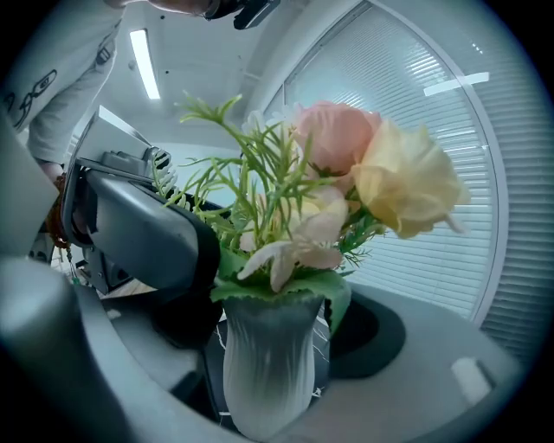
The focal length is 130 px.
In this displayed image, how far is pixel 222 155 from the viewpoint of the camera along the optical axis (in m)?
2.714

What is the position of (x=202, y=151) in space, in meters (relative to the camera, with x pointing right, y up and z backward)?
(-1.631, 1.504, -2.528)

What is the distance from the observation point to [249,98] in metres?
2.165

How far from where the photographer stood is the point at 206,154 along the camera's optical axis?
8.417 feet

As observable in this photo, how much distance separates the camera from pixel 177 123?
7.204ft

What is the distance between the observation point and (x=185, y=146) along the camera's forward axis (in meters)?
2.353

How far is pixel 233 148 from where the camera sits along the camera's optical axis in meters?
2.804

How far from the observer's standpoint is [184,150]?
235.3 centimetres

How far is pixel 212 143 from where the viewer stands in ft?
8.521

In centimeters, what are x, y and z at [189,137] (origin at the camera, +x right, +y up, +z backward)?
(-196.0, 185.2, -235.7)

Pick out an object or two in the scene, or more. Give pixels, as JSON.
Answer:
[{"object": "ribbed white vase", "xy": [265, 363]}]
